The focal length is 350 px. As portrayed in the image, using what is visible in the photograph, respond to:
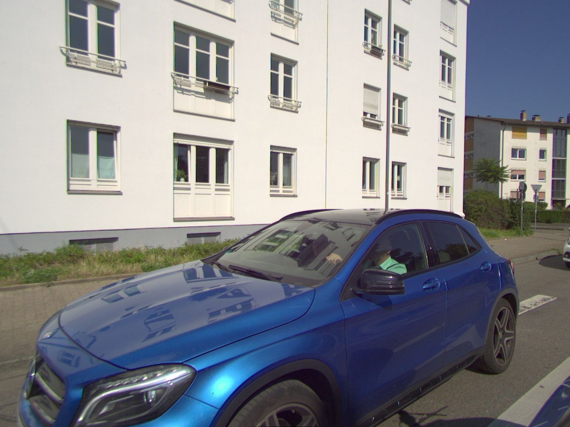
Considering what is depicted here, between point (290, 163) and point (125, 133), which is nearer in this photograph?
point (125, 133)

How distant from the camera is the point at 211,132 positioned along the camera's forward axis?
393 inches

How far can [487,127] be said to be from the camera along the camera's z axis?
50055mm

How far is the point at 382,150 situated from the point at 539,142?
46.8 m

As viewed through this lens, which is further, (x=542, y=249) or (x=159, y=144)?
(x=542, y=249)

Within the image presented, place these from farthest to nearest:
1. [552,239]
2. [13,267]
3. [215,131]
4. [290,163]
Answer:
[552,239] → [290,163] → [215,131] → [13,267]

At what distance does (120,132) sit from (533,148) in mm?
55776

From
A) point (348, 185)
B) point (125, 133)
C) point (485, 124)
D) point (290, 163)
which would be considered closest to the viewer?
point (125, 133)

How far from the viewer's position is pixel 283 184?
11.7 metres

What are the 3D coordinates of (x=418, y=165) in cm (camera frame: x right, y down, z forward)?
(614, -210, 1615)

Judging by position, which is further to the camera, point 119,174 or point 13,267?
point 119,174

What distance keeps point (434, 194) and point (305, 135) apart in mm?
8381

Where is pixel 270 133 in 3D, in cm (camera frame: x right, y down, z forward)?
(-46, -242, 1116)

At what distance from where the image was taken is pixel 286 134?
11.5 m

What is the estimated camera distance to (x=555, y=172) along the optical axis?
49.3m

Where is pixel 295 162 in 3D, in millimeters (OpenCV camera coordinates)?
(359, -1668, 11937)

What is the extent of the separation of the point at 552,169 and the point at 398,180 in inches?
1857

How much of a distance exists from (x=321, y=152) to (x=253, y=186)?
3.05 meters

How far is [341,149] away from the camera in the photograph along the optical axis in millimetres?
13109

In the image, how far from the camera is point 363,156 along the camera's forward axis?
45.6 ft

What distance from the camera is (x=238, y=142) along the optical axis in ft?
34.4

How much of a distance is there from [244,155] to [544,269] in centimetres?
864

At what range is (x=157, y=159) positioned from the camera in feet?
29.9
